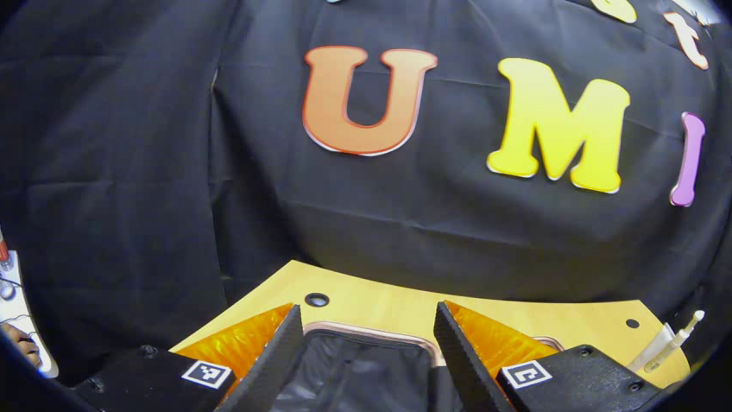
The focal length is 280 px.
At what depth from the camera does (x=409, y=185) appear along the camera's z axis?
1.808 ft

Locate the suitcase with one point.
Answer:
(361, 402)

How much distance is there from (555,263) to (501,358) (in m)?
0.571

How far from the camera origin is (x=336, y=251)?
0.635 meters

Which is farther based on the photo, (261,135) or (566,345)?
(261,135)

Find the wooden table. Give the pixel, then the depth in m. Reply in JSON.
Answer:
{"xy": [378, 307], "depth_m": 0.510}

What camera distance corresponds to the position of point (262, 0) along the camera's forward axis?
513 millimetres

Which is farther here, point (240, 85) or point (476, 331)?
point (240, 85)

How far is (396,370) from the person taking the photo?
30.0 cm

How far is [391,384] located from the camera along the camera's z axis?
0.274 meters

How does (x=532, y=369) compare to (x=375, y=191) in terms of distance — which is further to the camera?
(x=375, y=191)

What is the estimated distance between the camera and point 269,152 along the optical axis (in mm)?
613

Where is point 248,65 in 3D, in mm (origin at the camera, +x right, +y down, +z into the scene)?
(-306, -399, 563)

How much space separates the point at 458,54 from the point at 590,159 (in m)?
0.379

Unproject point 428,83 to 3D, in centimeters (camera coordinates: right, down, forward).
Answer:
(12.7, -28.4, 49.8)

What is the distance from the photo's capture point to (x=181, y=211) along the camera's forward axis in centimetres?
57.9

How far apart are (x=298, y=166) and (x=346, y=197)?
5.53 inches

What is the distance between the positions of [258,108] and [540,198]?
68.1 centimetres

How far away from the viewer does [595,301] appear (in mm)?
506
